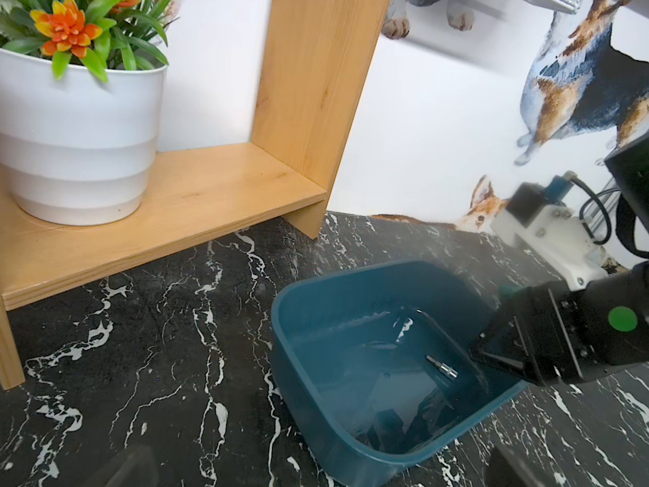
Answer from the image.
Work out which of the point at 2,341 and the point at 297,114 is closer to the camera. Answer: point at 2,341
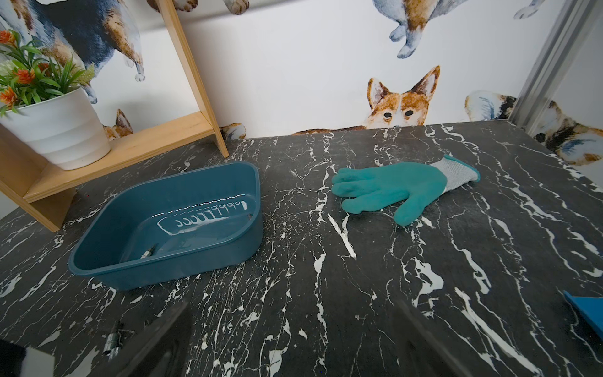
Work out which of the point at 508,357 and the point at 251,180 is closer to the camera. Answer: point at 508,357
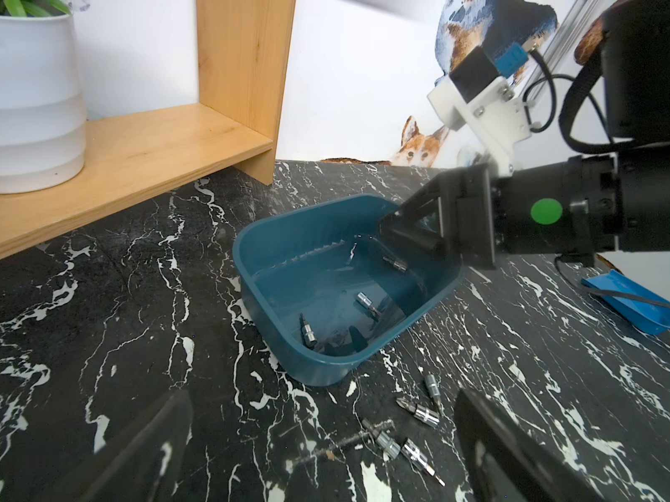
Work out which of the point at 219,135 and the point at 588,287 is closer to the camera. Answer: point at 219,135
